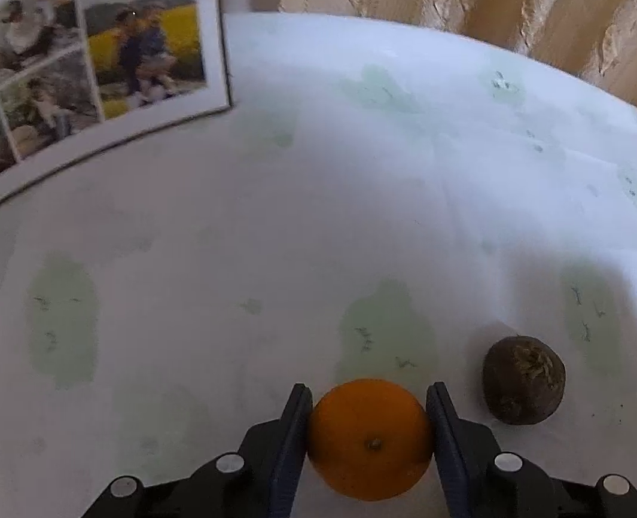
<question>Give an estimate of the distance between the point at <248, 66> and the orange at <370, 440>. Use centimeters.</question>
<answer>about 25.7 cm</answer>
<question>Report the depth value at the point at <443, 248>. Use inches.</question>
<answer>about 6.8 in</answer>
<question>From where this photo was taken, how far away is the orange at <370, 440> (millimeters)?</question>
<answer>about 93 mm</answer>
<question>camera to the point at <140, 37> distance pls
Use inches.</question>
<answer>about 6.6 in</answer>
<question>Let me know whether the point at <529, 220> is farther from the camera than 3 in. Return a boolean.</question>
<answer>true</answer>
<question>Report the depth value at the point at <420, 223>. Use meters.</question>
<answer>about 0.180 m</answer>
